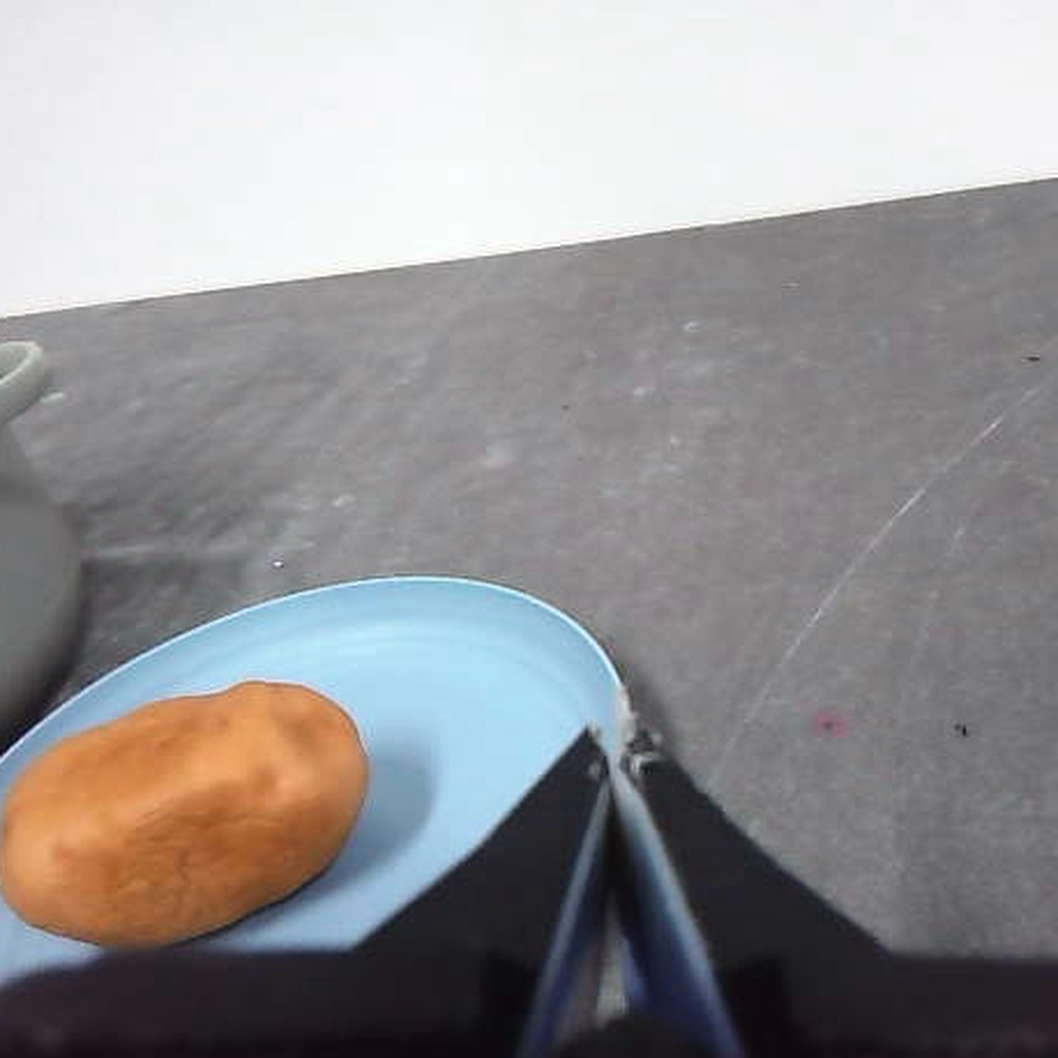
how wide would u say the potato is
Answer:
0.062 m.
